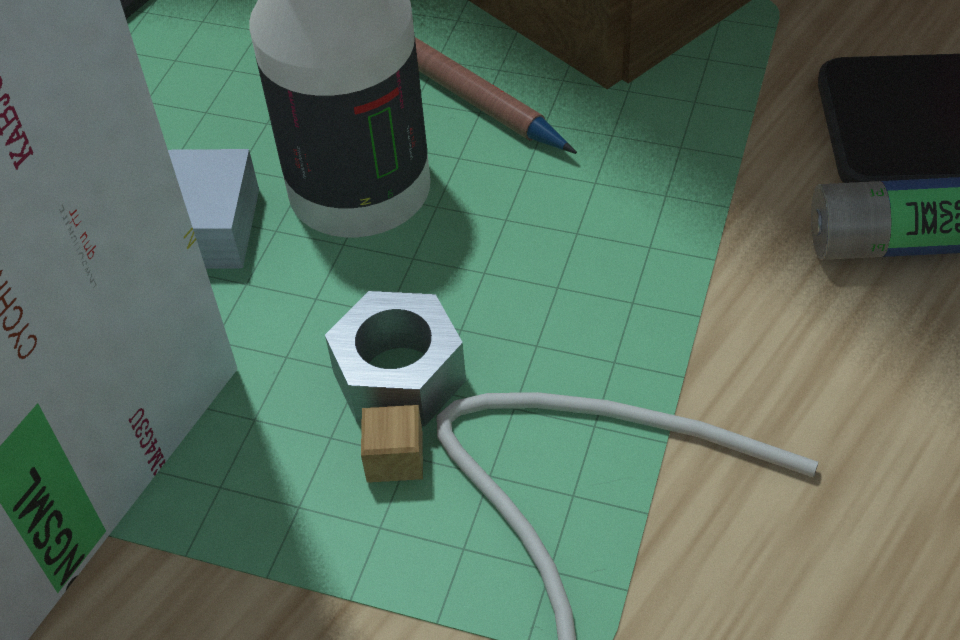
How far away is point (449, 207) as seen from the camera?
476mm

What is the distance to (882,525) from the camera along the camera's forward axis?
0.384m

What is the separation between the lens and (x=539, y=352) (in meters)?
0.431

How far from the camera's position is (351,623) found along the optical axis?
372 mm

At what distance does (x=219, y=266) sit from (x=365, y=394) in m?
0.092

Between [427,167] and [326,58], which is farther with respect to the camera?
[427,167]

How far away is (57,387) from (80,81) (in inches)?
3.30

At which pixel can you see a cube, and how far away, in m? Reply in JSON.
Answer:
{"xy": [392, 443], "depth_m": 0.390}

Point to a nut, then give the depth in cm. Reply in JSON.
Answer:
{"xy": [390, 331], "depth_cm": 42.8}

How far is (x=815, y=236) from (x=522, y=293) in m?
0.104

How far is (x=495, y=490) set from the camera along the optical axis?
0.392 meters

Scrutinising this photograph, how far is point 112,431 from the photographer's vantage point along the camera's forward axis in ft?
1.236

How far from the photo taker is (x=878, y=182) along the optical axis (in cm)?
44.0

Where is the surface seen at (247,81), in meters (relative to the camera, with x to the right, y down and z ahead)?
(-0.095, -0.097, 0.528)

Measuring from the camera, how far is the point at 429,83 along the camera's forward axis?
1.710ft

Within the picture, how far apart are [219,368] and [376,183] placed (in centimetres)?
8.5

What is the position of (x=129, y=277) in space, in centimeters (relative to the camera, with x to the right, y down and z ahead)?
(-9.7, -1.2, 35.9)

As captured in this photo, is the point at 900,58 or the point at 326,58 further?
the point at 900,58

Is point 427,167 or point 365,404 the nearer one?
point 365,404
